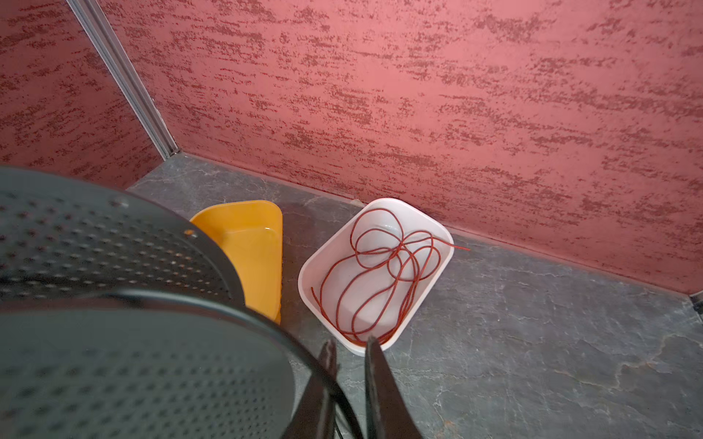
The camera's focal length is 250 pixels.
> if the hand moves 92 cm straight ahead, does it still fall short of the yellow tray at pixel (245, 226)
No.
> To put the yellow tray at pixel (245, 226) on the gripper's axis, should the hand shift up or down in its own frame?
Down.
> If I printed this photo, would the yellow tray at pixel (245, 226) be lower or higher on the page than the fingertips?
Higher.
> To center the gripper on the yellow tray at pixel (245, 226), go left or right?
Left.
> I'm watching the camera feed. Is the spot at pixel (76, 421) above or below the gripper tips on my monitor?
Below.
